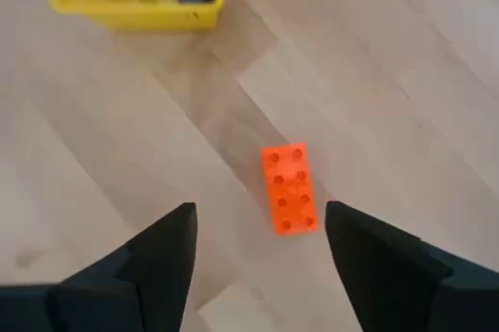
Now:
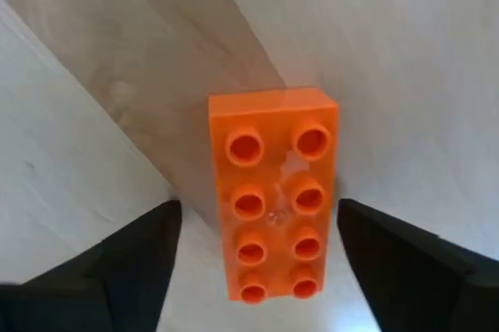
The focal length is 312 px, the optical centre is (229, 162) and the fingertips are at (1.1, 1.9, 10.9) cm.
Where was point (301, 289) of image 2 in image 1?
[308, 220]
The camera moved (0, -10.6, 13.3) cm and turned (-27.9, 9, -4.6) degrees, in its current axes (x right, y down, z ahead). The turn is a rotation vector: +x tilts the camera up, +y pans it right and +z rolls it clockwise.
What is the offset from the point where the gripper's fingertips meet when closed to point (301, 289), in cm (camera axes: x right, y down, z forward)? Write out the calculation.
In image 1: (308, 220)
Lens distortion: small
With the camera's turn undone = (308, 220) rotated by (27.9, -9, 4.6) degrees = (259, 69)
Shift in y = 69 - 289 = -220 px
Pixels from centre = 69 - 162 = -93 px
Depth = (focal length * move down - pixels from centre * move ahead) / shift = (312 * (-10.6) - (-93) * 13.3) / (-220) = (-3307.2 - (-1236.9)) / (-220) = -2070.3 / (-220) = 9.4 cm
Right of the camera = (x - centre x) * depth / focal length = (301 - 229) * 9.4 / 312 = 2.2 cm
Down from the camera = (y - centre y) * depth / focal length = (289 - 162) * 9.4 / 312 = 3.8 cm
Offset = (right, down, depth) - fingertips = (2.2, 3.8, 9.4) - (1.1, 1.9, 10.9) = (1.1, 1.9, -1.5) cm
Between the fingers? maybe
